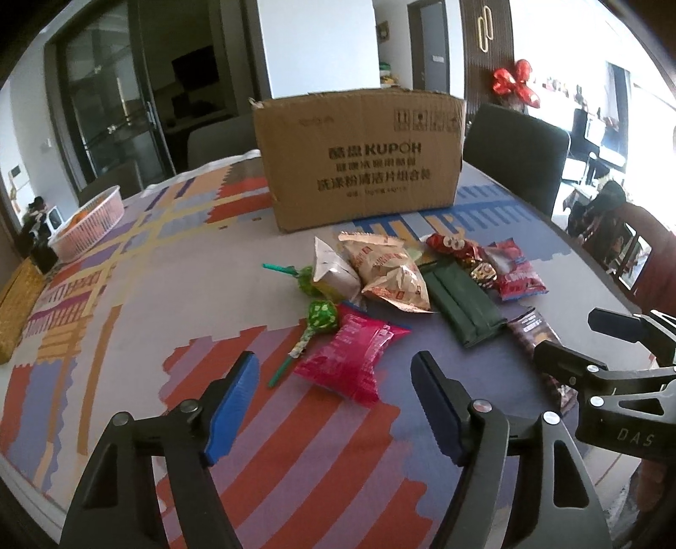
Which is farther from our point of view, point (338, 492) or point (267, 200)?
point (267, 200)

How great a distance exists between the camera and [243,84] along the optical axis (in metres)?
1.105

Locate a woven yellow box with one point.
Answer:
(17,304)

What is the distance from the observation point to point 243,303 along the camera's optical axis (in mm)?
230

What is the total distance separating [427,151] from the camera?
24.9 cm

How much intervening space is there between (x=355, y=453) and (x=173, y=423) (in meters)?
0.112

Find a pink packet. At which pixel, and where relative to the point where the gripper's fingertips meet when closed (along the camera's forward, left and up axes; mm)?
(351, 355), offset (22, -10, -6)

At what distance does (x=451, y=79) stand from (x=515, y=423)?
2967 mm

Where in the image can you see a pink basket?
(89,224)

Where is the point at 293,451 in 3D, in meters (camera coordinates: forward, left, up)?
(0.137, 0.026, -0.102)

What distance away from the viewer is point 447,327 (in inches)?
7.52

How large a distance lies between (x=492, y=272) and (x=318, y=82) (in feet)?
4.610

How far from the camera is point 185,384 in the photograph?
173mm

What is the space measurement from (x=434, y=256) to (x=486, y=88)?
108.16 inches

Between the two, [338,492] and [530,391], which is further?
[530,391]

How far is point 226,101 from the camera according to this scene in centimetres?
123.6

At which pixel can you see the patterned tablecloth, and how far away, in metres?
(127,338), 0.209 metres

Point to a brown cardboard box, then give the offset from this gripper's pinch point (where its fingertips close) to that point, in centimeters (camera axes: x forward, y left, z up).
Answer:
(359,156), offset (11.5, -2.6, 17.1)

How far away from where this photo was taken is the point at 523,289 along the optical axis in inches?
7.61

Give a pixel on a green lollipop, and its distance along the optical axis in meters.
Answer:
(321, 317), 0.185 meters

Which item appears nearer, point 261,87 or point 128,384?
point 128,384

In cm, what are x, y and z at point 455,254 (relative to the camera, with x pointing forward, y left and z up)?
(22.8, -11.5, 3.1)

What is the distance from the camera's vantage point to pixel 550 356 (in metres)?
0.106
